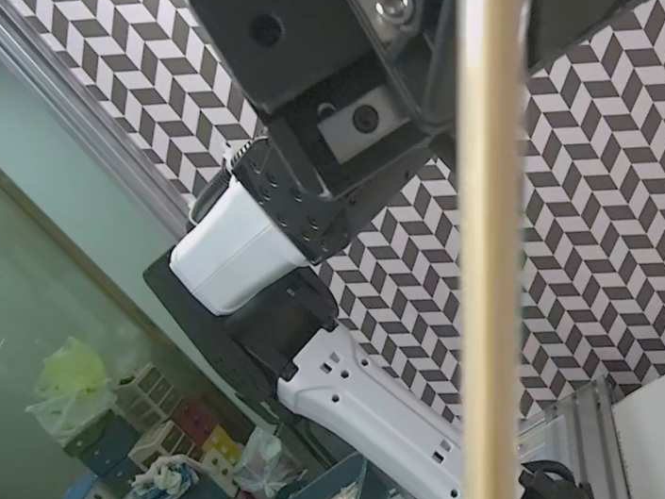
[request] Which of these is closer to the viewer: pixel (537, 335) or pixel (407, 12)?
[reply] That's pixel (407, 12).
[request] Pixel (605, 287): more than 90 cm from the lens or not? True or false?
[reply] False.
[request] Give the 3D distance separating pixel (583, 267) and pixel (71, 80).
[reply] About 59.0 cm.
